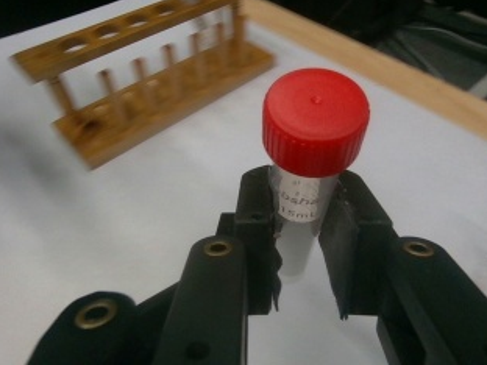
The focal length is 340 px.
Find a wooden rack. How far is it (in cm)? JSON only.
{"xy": [105, 127], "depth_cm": 31.4}
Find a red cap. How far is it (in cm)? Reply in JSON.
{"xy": [314, 103], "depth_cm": 6.7}
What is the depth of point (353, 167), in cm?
31.0
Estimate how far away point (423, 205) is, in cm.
28.5
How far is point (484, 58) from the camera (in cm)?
160.1
